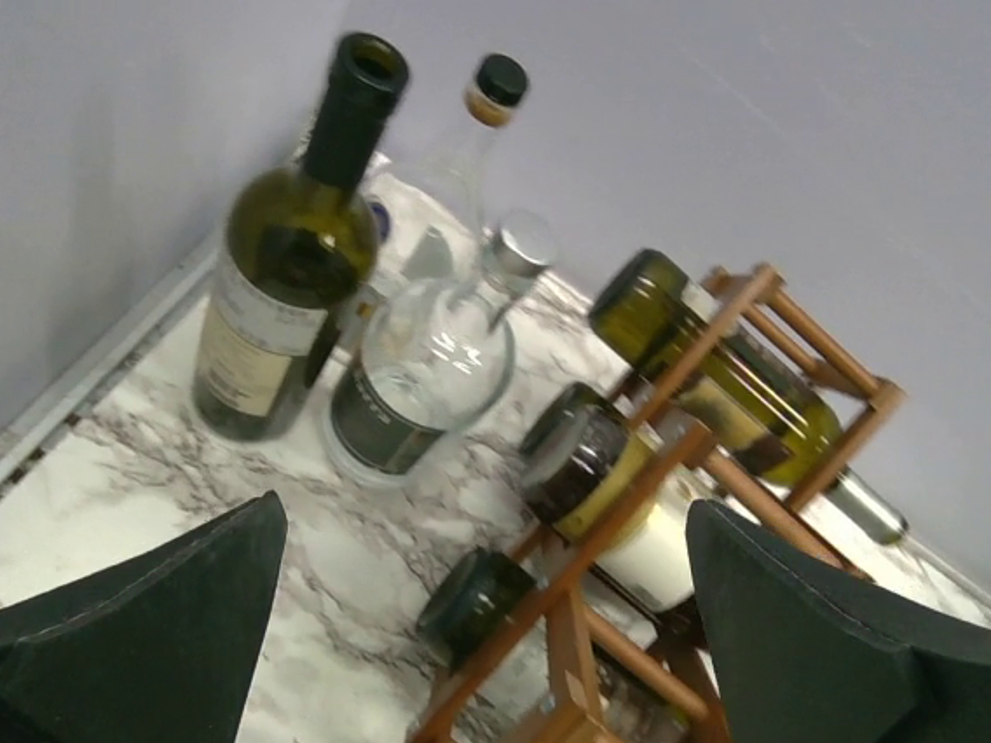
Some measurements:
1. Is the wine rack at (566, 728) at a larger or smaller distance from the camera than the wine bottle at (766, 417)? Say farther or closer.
Closer
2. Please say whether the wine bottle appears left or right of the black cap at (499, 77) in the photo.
Right
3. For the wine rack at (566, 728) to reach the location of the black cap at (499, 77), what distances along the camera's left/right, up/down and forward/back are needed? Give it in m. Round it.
0.03 metres left; 0.29 metres up; 0.11 metres forward
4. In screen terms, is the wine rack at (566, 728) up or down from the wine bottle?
Down
